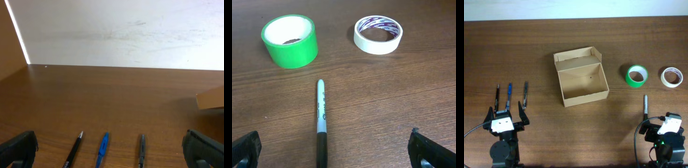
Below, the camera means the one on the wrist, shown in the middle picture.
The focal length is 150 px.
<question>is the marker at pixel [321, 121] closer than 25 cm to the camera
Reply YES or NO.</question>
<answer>YES</answer>
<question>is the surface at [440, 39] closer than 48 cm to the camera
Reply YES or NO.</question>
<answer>YES</answer>
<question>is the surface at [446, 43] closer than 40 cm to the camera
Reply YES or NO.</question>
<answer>YES</answer>
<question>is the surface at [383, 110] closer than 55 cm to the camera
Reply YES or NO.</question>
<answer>YES</answer>
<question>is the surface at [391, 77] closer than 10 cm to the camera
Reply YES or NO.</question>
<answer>NO</answer>
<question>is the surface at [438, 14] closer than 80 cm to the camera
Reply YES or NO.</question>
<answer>YES</answer>
